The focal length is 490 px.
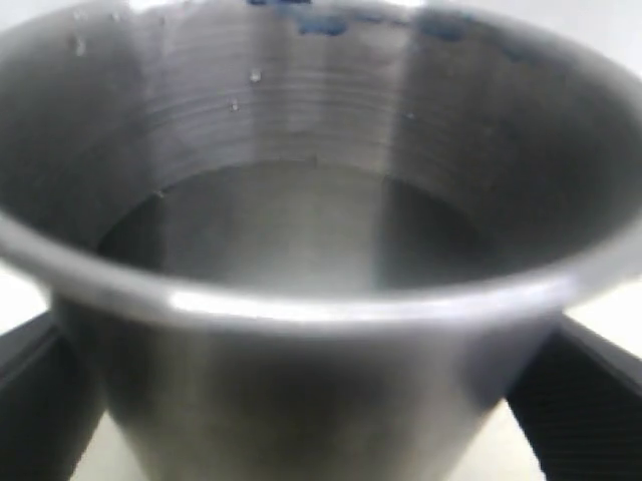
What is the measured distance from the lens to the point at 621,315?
20.7 cm

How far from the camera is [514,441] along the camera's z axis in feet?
0.532

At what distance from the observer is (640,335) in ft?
0.652

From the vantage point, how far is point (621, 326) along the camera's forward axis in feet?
0.664

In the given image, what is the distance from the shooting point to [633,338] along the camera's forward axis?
197mm

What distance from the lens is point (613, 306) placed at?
21.1 centimetres

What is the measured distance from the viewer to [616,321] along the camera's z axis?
0.204 meters
